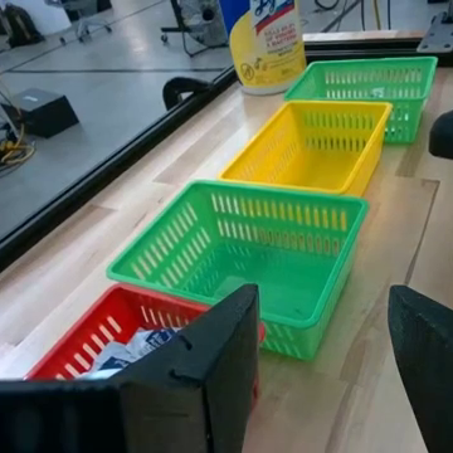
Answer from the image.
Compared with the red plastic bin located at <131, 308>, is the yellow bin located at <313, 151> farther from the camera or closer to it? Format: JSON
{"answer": "farther"}
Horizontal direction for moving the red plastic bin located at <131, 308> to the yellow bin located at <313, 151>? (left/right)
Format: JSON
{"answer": "right"}
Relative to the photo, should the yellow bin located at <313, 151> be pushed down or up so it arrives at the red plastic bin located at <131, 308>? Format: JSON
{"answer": "down"}
